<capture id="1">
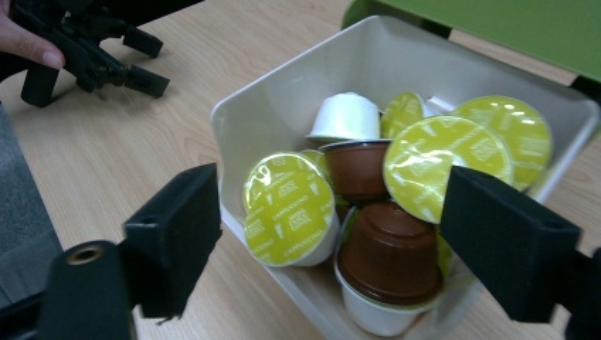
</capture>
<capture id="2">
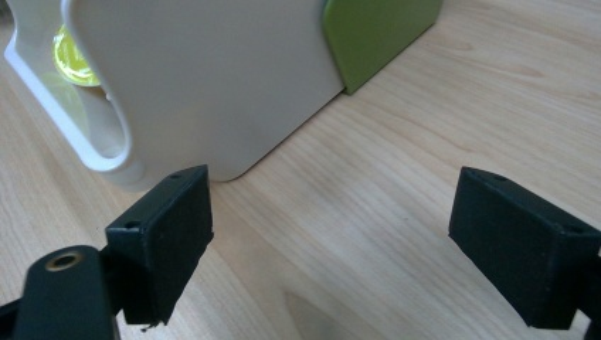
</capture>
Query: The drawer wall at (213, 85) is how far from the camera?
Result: It's 12.3 centimetres away.
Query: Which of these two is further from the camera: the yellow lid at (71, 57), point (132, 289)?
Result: I think the yellow lid at (71, 57).
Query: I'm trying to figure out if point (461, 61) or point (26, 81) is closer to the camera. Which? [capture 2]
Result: Point (26, 81) is closest.
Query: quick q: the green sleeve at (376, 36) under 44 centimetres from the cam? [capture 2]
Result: Yes
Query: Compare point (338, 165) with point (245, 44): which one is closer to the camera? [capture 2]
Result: Closer: point (245, 44)
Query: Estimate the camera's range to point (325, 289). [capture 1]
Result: It's 17.5 centimetres away.
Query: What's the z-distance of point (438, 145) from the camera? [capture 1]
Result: The camera is 14.5 centimetres from point (438, 145).
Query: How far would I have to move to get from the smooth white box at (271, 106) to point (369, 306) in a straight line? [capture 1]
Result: About 12.0 centimetres, straight-line.
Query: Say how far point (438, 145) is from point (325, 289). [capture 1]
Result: I get 10.0 centimetres.
